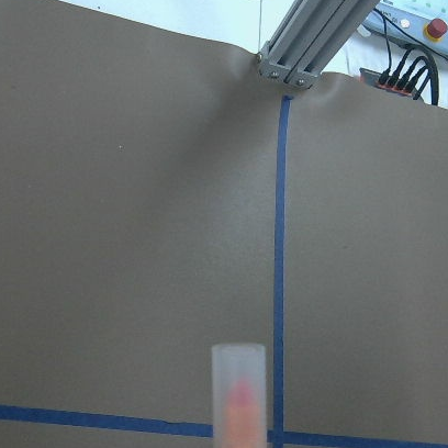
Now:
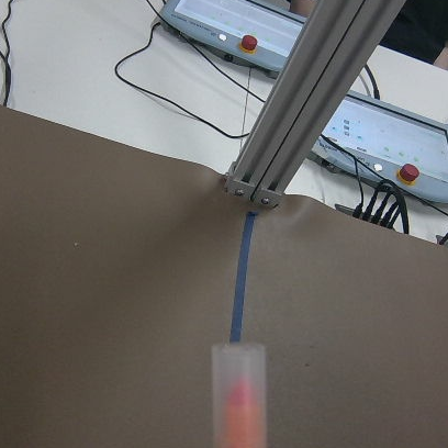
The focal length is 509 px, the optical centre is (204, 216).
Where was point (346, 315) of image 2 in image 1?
[378, 197]
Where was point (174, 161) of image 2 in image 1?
[204, 43]
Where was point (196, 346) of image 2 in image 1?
[244, 240]
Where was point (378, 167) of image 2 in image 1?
[404, 23]
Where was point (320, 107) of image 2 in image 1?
out of view
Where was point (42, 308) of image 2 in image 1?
[99, 215]
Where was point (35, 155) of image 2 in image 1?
[61, 47]
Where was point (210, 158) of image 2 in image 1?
[230, 23]
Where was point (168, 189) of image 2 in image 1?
[201, 76]
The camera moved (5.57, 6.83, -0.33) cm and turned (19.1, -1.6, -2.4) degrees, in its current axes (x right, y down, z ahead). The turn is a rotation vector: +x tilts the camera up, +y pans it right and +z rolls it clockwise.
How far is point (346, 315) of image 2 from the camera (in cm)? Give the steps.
Same point in image 1: (378, 197)
Lens distortion: small
With the camera's turn undone = (378, 197) rotated by (-19.1, 1.6, 2.4) degrees = (400, 380)
Parallax in y = 380 - 315 = 65 px
Pixels from centre = 380 - 216 = 164 px
Depth = (focal length * move down - pixels from centre * move ahead) / parallax = (509 * 6.83 - 164 * (-0.33)) / 65 = (3476.47 - (-54.12)) / 65 = 3530.59 / 65 = 54.3 cm
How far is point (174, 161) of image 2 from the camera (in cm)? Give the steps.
Same point in image 1: (204, 43)
Lens distortion: small
With the camera's turn undone = (204, 43) rotated by (-19.1, 1.6, 2.4) degrees = (221, 219)
Parallax in y = 219 - 161 = 58 px
Pixels from centre = 219 - 216 = 3 px
Depth = (focal length * move down - pixels from centre * move ahead) / parallax = (509 * 6.83 - 3 * (-0.33)) / 58 = (3476.47 - (-0.99)) / 58 = 3477.46 / 58 = 60.0 cm
